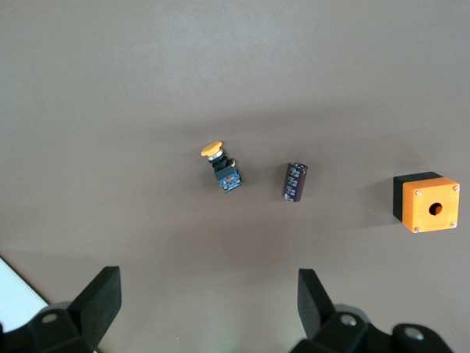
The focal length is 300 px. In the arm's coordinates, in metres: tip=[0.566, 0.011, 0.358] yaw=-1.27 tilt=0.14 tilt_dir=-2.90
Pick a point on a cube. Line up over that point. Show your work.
Cube: pixel (428, 203)
Where the gripper would land: (225, 147)
Offset right in the image ≈ 0.320 m
Offset up in the image ≈ -0.080 m
Image right, in the arm's axes = (cos(yaw), sin(yaw)) = (cos(-1.27), sin(-1.27)) = (0.296, -0.955)
Image up, in the arm's axes = (-sin(yaw), cos(yaw)) = (0.955, 0.296)
Move = offset right × image right + offset up × image up = 0.320 × (0.296, -0.955) + (-0.080) × (0.955, 0.296) = (0.018, -0.329) m
New position = tip + move = (0.566, 0.011) + (0.018, -0.329) = (0.584, -0.318) m
Length of the move = √(0.018² + (-0.329)²) = 0.329 m
Lined up already (within 0.02 m)? 0.329 ≥ 0.02, so no
